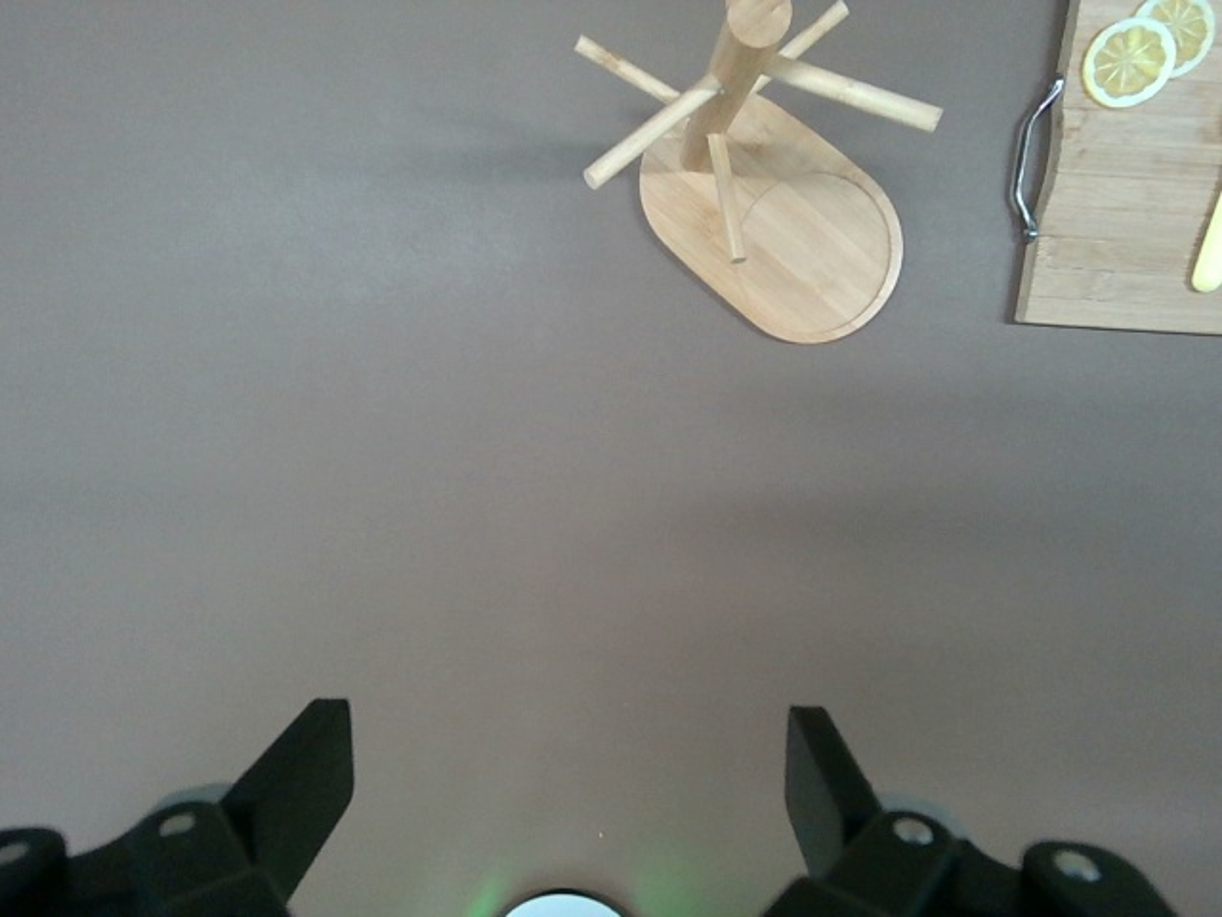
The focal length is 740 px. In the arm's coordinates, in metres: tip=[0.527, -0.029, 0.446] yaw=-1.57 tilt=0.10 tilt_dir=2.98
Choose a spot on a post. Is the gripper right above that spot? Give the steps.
Post: at (732, 65)
Spot straight below the gripper: (613, 442)
Error right in the image ~ 0.059 m
Error up in the image ~ 0.199 m
Image right, in the arm's axes = (cos(yaw), sin(yaw)) = (cos(-1.57), sin(-1.57)) = (0.001, -1.000)
Image up, in the arm's axes = (-sin(yaw), cos(yaw)) = (1.000, 0.001)
Move = error right * image right + error up * image up = 0.059 * (0.001, -1.000) + 0.199 * (1.000, 0.001) = (0.199, -0.059) m
Goal = tip + move = (0.527, -0.029) + (0.199, -0.059) = (0.726, -0.088) m
Length of the move = sqrt(0.199**2 + (-0.059)**2) = 0.208 m
Lined up (within 0.02 m)? 0.208 >= 0.02, so no
